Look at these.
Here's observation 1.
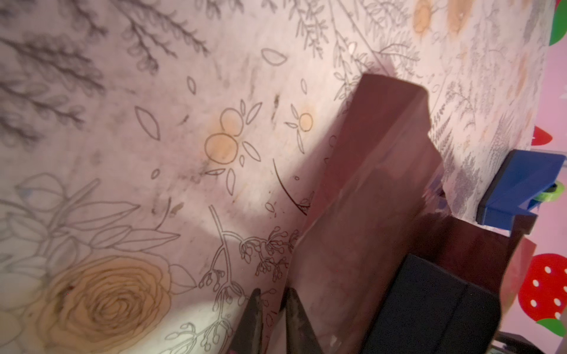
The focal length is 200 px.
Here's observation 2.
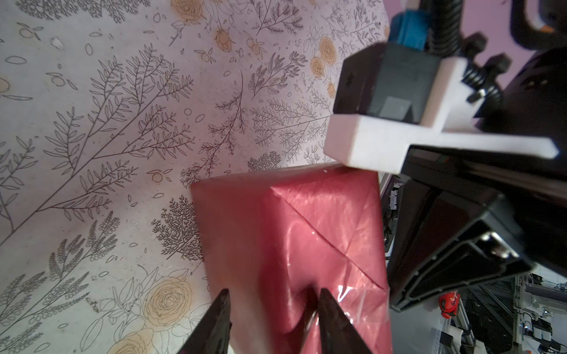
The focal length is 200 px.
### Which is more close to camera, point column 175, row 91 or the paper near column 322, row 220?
the paper near column 322, row 220

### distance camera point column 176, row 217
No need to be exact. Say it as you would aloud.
eighteen centimetres

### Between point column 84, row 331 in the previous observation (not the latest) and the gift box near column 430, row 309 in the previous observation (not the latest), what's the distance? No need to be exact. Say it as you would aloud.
twenty-six centimetres

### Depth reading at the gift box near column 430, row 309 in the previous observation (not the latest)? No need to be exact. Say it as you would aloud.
nineteen centimetres

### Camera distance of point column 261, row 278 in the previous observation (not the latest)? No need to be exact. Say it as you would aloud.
eleven centimetres

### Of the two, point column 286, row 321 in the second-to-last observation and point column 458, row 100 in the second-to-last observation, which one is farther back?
point column 458, row 100 in the second-to-last observation

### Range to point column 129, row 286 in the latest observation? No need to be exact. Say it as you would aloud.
sixteen centimetres

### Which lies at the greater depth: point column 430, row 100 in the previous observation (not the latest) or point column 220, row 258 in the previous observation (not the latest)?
point column 430, row 100 in the previous observation (not the latest)

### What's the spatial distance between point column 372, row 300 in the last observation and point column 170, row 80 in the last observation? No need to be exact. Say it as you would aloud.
twenty-two centimetres

